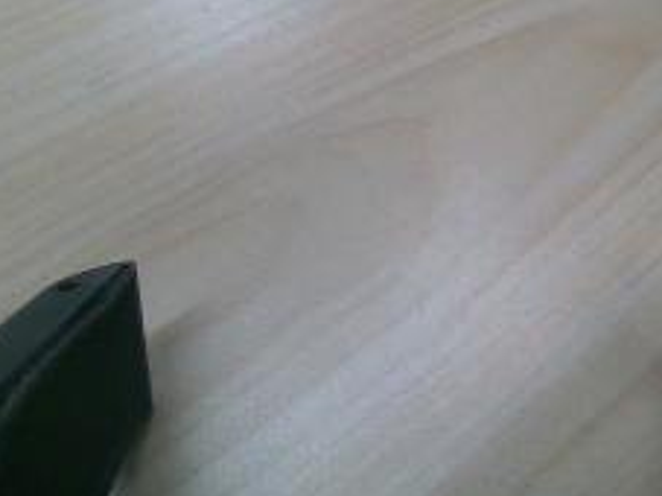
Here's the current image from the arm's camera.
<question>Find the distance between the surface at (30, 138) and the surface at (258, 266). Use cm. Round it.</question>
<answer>6 cm.</answer>
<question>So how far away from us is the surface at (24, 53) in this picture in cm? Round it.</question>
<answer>14 cm.</answer>
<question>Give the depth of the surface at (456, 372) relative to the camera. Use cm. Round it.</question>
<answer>10 cm.</answer>
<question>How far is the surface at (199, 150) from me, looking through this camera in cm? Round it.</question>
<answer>12 cm.</answer>
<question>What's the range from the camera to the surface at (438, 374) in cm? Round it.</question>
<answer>10 cm.</answer>
